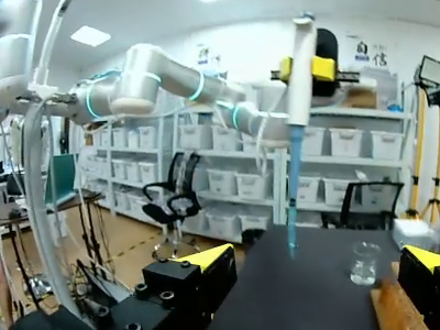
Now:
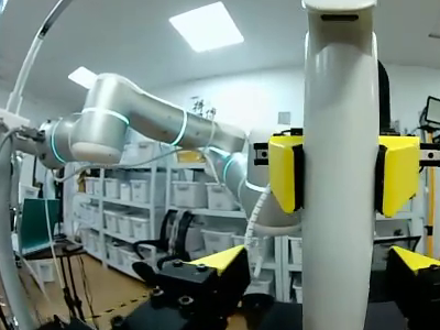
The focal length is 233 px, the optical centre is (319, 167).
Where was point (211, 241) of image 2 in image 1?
[215, 180]
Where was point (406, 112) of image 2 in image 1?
[404, 67]
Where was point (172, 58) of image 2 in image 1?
[177, 10]
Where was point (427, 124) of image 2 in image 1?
[420, 81]
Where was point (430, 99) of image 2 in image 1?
[425, 58]
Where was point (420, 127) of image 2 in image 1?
[414, 83]
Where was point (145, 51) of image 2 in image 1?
[151, 5]
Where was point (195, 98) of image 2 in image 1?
[201, 45]
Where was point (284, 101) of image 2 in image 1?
[287, 49]
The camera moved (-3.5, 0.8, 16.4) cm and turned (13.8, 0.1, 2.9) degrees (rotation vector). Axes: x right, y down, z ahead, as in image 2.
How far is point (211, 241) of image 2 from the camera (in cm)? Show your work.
Match in image 1: (215, 180)
Lens distortion: too large to triangulate
Depth ≈ 178.6 cm
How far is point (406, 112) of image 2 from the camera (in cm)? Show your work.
Match in image 1: (404, 67)
Lens distortion: too large to triangulate
Depth ≈ 237.5 cm
